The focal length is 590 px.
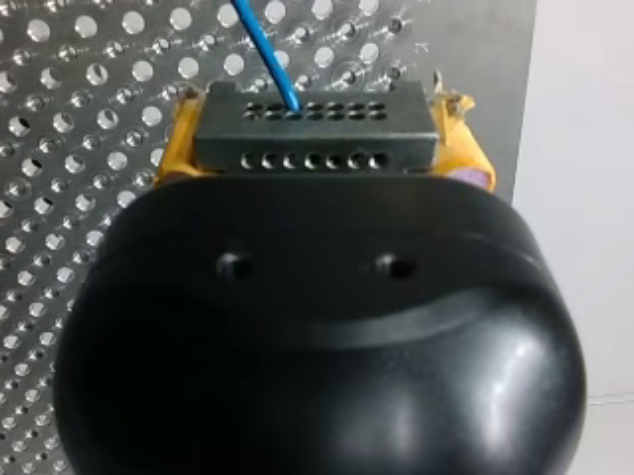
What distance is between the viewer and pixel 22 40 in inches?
9.78

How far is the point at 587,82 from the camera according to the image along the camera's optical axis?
53.3 centimetres

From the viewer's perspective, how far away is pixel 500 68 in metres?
0.272

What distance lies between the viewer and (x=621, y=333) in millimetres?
644

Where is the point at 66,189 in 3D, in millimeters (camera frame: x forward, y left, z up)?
(274, 117, 23)

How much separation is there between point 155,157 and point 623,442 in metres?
0.573

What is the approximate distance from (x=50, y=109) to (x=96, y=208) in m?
0.049

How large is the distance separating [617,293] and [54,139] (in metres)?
0.563

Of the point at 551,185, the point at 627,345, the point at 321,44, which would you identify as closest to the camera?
the point at 321,44

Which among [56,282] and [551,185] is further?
[551,185]

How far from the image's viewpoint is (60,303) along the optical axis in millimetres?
294

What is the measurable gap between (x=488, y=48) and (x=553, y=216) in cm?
35.6

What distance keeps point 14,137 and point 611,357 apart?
0.624m

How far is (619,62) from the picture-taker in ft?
1.718

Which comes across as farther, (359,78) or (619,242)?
(619,242)

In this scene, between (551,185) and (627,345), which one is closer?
(551,185)

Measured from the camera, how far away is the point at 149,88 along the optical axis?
26.0 centimetres

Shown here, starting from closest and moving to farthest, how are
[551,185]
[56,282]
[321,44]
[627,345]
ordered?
[321,44]
[56,282]
[551,185]
[627,345]

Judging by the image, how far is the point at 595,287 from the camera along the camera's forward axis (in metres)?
0.621

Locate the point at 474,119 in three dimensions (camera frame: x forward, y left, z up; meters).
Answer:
(0.281, -0.073, 0.055)

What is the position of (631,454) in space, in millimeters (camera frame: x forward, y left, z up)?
(603, -312, -216)

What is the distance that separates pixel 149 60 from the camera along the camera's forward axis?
25.6 centimetres
